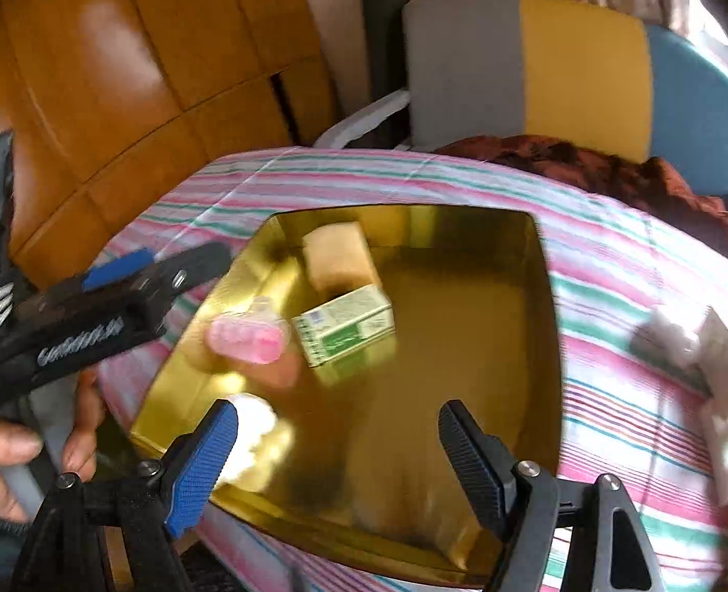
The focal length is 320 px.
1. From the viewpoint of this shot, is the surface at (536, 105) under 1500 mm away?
yes
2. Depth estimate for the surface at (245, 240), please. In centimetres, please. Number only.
41.3
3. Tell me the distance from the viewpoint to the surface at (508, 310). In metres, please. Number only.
0.249
